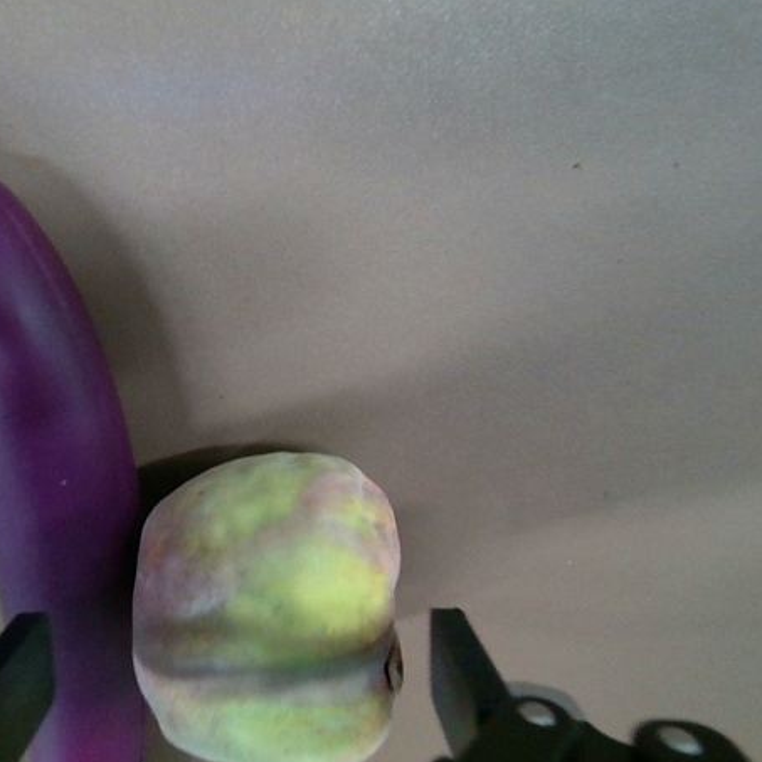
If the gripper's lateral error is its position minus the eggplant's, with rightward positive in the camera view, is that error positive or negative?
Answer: Positive
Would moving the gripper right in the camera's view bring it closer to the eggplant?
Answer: No
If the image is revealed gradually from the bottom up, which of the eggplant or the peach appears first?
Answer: The peach
